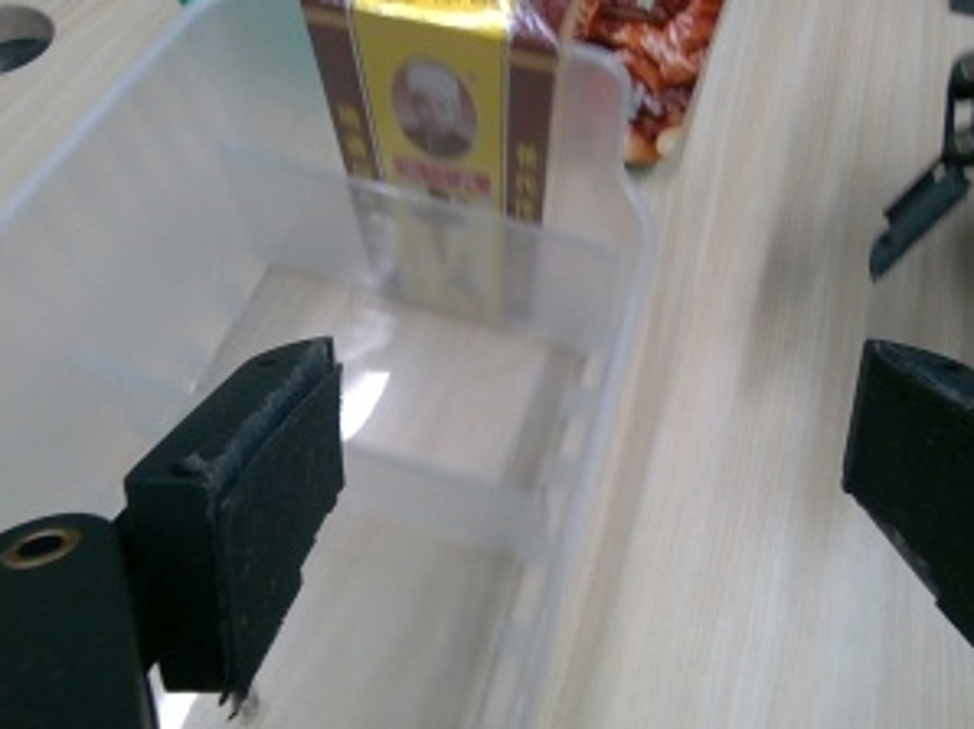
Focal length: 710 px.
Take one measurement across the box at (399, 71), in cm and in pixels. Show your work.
Actual size ≈ 5.8 cm
Opposite edges: (317, 59), (550, 95)
Size in pixels = √((550 - 317)² + (95 - 59)²) = 236 px
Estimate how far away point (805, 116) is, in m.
0.33
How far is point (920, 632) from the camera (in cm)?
21.5
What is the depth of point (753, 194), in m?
0.30
